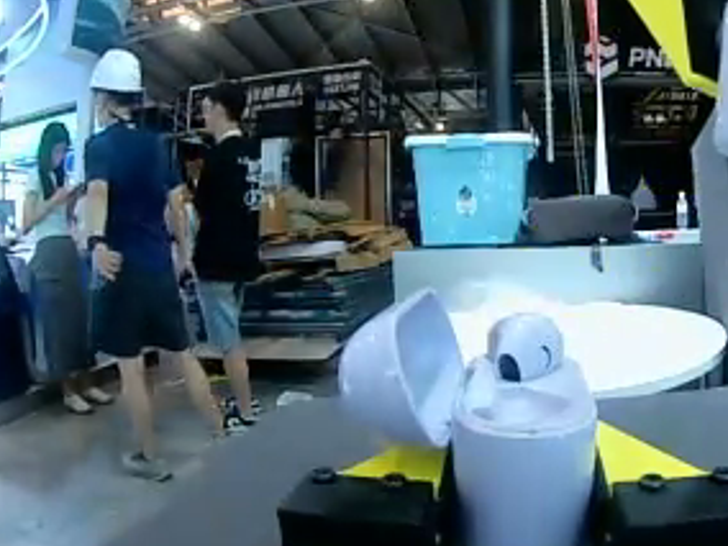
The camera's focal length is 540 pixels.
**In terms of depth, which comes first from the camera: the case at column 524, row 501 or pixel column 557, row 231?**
Of the case at column 524, row 501 and pixel column 557, row 231, the one in front from the camera's view is the case at column 524, row 501.

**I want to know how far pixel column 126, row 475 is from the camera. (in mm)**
Pixel column 126, row 475 has a depth from the camera of 1934 millimeters.

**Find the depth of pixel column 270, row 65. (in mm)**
Pixel column 270, row 65 is at a depth of 6352 millimeters.

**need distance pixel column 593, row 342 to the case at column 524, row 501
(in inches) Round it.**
The 3D distance between pixel column 593, row 342 and the case at column 524, row 501 comes to 37 inches.

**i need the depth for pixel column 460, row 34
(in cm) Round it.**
Seen from the camera, pixel column 460, row 34 lies at a depth of 563 centimeters.

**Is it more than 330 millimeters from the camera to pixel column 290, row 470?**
yes

